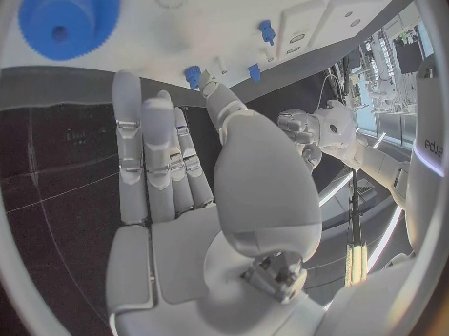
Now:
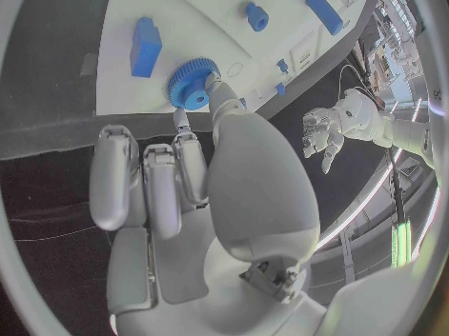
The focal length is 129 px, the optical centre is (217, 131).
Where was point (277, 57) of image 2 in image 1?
[262, 14]
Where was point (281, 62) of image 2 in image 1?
[266, 24]
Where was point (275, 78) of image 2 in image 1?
[251, 52]
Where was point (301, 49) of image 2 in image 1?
[299, 19]
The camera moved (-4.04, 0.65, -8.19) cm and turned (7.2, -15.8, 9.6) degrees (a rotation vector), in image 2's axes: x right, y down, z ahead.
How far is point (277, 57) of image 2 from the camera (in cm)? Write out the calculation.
Match in image 1: (262, 14)
Lens distortion: too large to triangulate
Estimated depth ~ 18.0 cm
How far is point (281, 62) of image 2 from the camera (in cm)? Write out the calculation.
Match in image 1: (266, 24)
Lens distortion: too large to triangulate
Estimated depth ~ 19.0 cm
